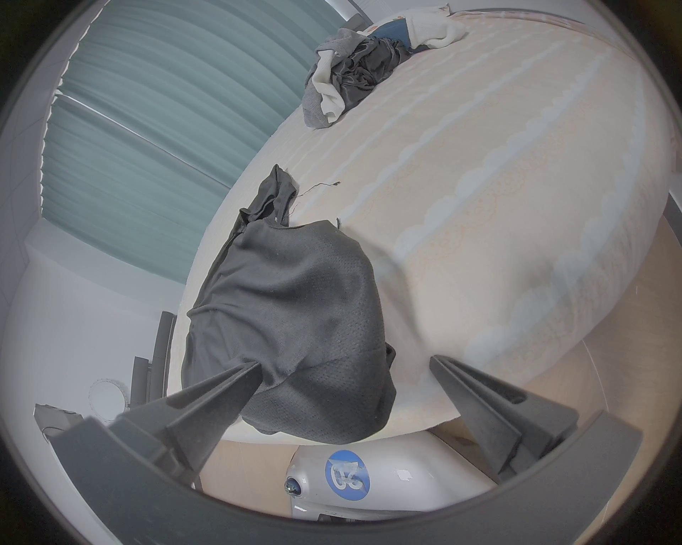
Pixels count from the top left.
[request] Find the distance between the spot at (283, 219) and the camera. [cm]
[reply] around 25.0 centimetres
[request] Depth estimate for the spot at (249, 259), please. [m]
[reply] around 0.270 metres
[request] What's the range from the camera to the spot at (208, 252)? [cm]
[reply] around 69.9 centimetres
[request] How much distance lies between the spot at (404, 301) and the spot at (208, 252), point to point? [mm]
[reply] around 862 millimetres
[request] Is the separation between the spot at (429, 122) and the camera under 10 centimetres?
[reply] no
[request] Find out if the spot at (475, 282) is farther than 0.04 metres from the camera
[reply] yes
